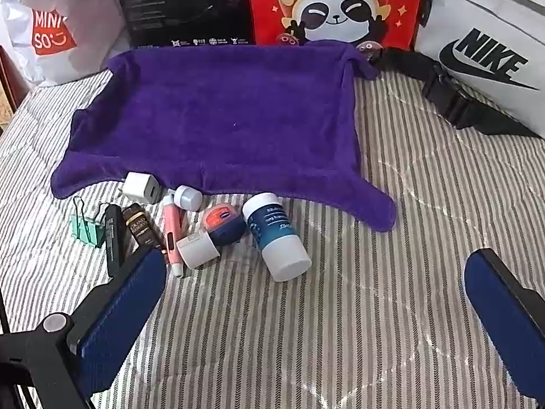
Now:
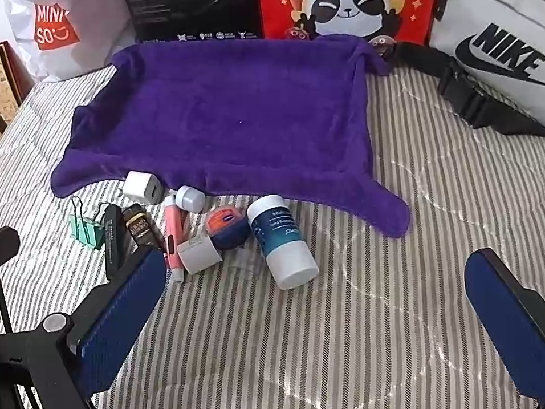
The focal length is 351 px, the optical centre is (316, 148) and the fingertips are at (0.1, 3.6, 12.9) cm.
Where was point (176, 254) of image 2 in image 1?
[176, 249]
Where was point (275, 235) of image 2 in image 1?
[269, 230]
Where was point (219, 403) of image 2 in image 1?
[220, 391]
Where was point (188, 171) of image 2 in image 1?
[185, 172]
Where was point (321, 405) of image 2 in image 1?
[316, 391]
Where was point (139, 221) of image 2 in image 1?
[139, 220]
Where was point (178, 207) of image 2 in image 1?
[176, 206]
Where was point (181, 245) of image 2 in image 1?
[180, 241]
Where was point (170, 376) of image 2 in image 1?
[172, 366]
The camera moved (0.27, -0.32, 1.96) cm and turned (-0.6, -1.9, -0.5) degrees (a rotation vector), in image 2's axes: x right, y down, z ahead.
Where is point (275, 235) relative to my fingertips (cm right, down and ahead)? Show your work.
Match in image 1: (269, 230)
Lens distortion: small
With the camera's turn undone = (269, 230) rotated by (0.6, 1.9, 0.5) degrees = (280, 225)
Disparity in y = 225 - 235 = -10 px
Pixels from centre = 225 - 148 = 77 px
Depth = (focal length * move down - pixels from centre * move ahead) / disparity = (351 * (-0.32) - 77 * 1.96) / (-10) = (-112.32 - 150.92) / (-10) = -263.24 / (-10) = 26.3 cm
Right of the camera ~ -3.2 cm
Down from the camera ~ 6.7 cm
Offset = (right, down, depth) - fingertips = (-3.2, 6.7, 26.3) - (0.1, 3.6, 12.9) = (-3.3, 3.1, 13.4) cm
Would the fingertips close on that exact spot? no
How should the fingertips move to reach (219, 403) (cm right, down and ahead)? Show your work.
Match in image 1: (220, 391)
Lens distortion: too large to triangulate
Estimated depth ~ 20.8 cm
Right of the camera ~ -7.4 cm
Down from the camera ~ 19.5 cm
Offset = (right, down, depth) - fingertips = (-7.4, 19.5, 20.8) - (0.1, 3.6, 12.9) = (-7.5, 15.9, 7.9) cm
Would the fingertips close on that exact spot? no
